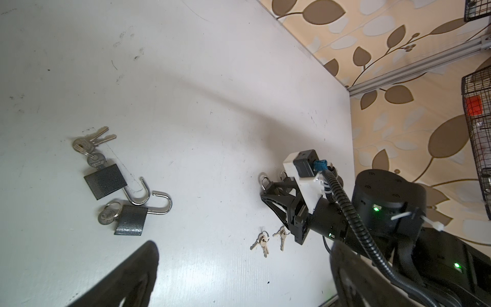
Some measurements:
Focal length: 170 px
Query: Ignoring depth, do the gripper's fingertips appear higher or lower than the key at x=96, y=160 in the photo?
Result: The gripper's fingertips are lower in the photo.
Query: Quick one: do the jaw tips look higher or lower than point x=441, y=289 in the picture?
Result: In the picture, the jaw tips appear higher than point x=441, y=289.
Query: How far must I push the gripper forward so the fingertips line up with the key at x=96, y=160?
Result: Something like 11.5 centimeters.
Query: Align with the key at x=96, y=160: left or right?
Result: left
